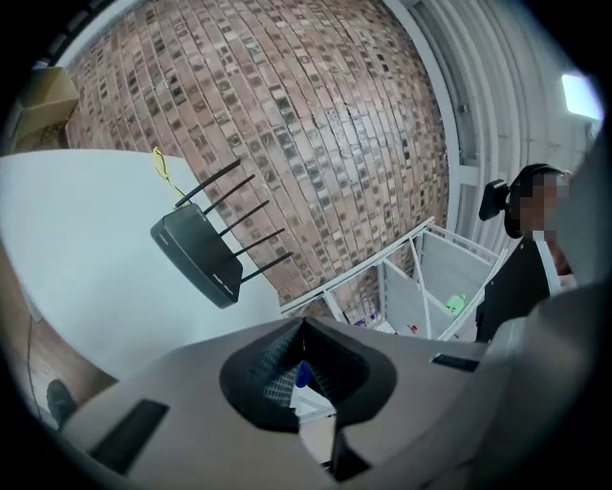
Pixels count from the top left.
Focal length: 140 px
The distance from the camera to pixel (308, 201) comes out to 70.8cm.
Measured from the camera, the closer of pixel (438, 257) and pixel (285, 176) is pixel (285, 176).
A straight line from pixel (356, 278) to the router located at (195, 256) would be 103.3cm long.
